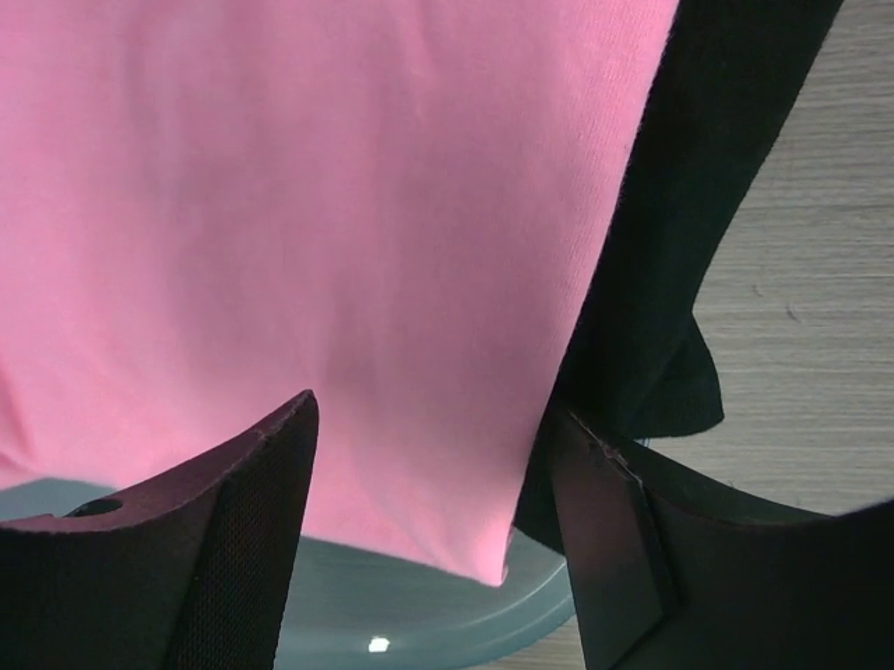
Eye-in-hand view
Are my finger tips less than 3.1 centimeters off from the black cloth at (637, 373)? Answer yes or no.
No.
